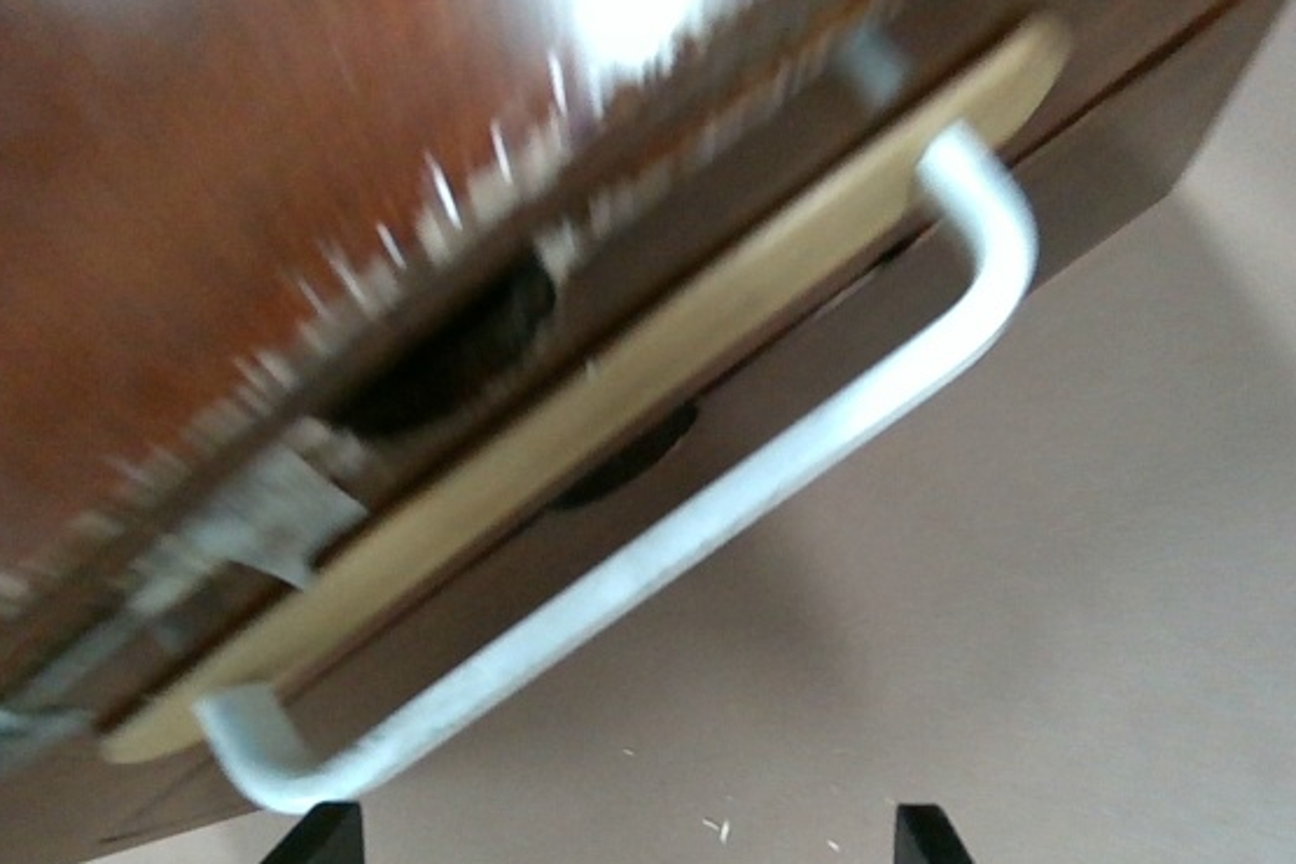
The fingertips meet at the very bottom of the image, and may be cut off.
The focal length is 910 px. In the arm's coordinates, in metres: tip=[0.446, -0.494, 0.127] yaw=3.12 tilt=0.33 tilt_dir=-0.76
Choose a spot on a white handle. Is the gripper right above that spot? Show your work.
White handle: pixel (260, 746)
Where the gripper would land: (756, 753)
Error right in the picture ≈ -0.062 m
Error up in the picture ≈ 0.021 m
Picture right, in the arm's axes = (cos(yaw), sin(yaw)) = (cos(3.12), sin(3.12)) = (-1.000, 0.022)
Picture up, in the arm's axes = (-sin(yaw), cos(yaw)) = (-0.022, -1.000)
Move = error right · picture right + error up · picture up = -0.062 · (-1.000, 0.022) + 0.021 · (-0.022, -1.000) = (0.062, -0.022) m
New position = tip + move = (0.446, -0.494) + (0.062, -0.022) = (0.508, -0.516) m
Distance to move = √(0.062² + (-0.022)²) = 0.066 m
Lined up (within 0.02 m)? 0.066 ≥ 0.02, so no
